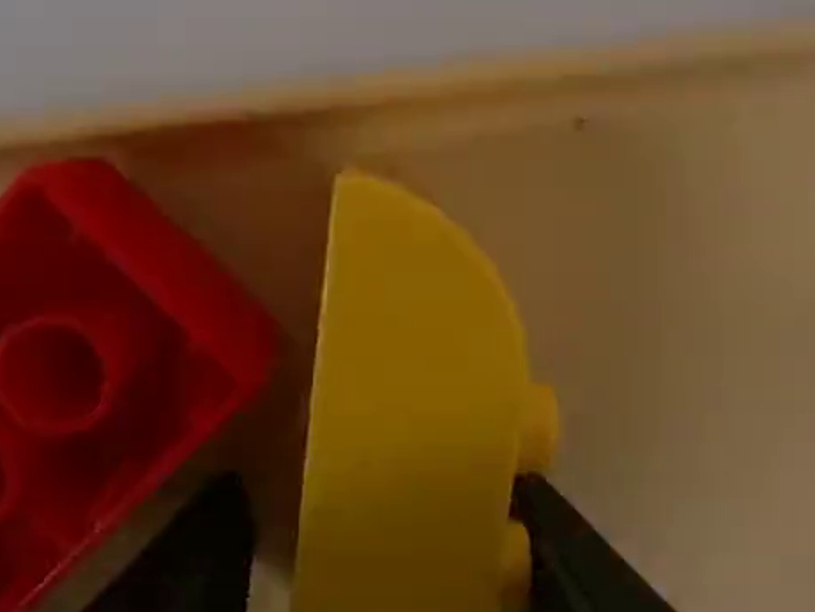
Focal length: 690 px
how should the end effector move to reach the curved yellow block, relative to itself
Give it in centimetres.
0.3 centimetres right, 2.5 centimetres up and 1.7 centimetres back
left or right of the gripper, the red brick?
Left
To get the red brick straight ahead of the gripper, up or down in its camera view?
Up
